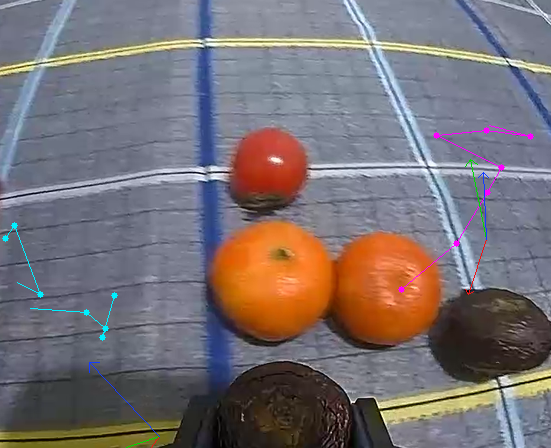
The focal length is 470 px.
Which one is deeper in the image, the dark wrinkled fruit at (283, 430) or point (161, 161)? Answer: point (161, 161)
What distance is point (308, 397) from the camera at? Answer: about 107 millimeters
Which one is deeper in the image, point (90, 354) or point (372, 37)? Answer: point (372, 37)
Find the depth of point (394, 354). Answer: about 160 millimeters
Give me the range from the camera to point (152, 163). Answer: about 206 millimeters
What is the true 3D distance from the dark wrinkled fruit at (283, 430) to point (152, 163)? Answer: about 141 millimeters
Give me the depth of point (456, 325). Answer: about 150 millimeters
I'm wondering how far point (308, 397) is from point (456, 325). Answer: about 69 millimeters
